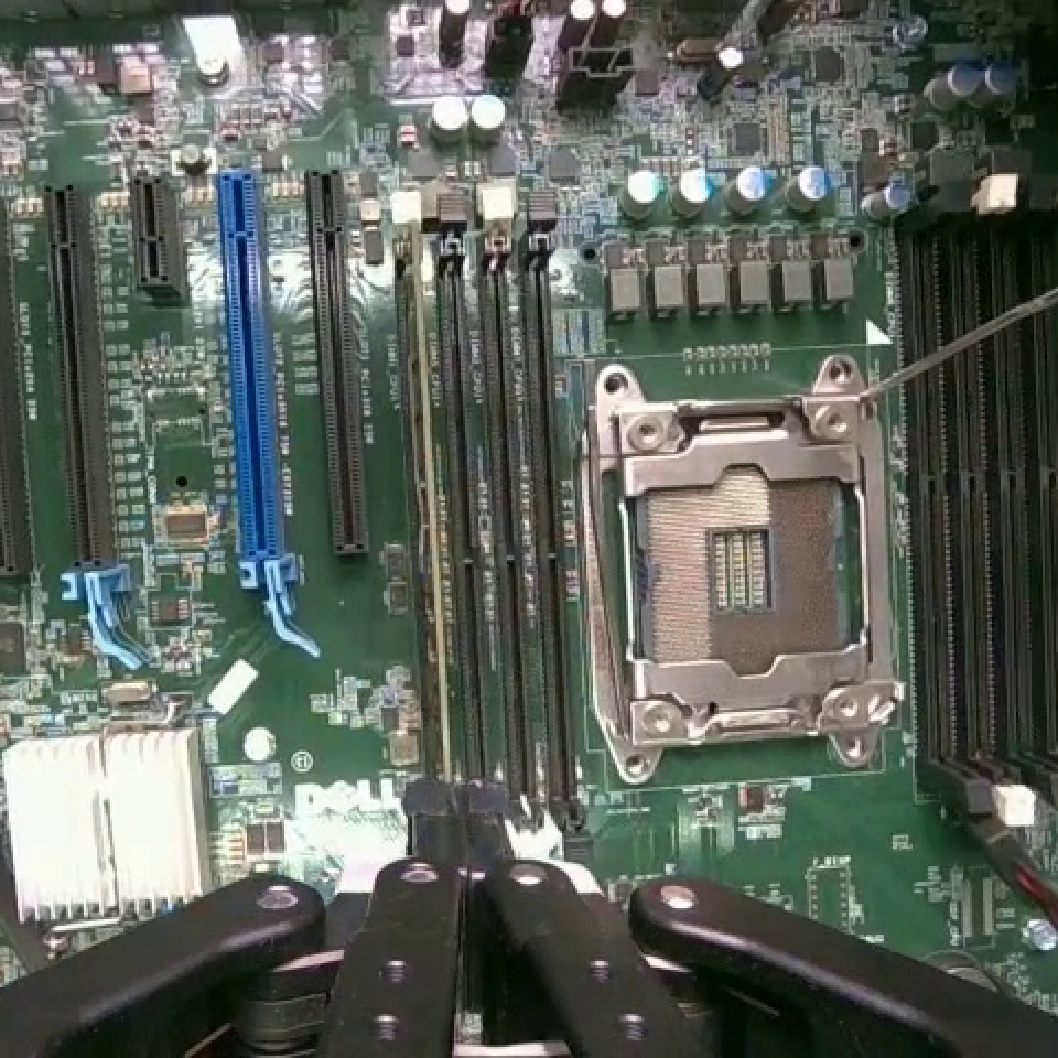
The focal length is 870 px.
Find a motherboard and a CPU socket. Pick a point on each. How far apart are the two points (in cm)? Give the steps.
Motherboard: at (417, 353), depth ≈ 20.9 cm
CPU socket: at (739, 627), depth ≈ 21.3 cm
Difference across the image ≈ 10.3 cm
Depth difference = 21.3 - 20.9 = 0.4 cm
Straight-line distance = √(difference across the image² + depth difference²) = √(10.3² + 0.4²) = 10.3 cm
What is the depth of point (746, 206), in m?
0.208
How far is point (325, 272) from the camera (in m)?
0.206
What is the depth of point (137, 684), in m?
0.211
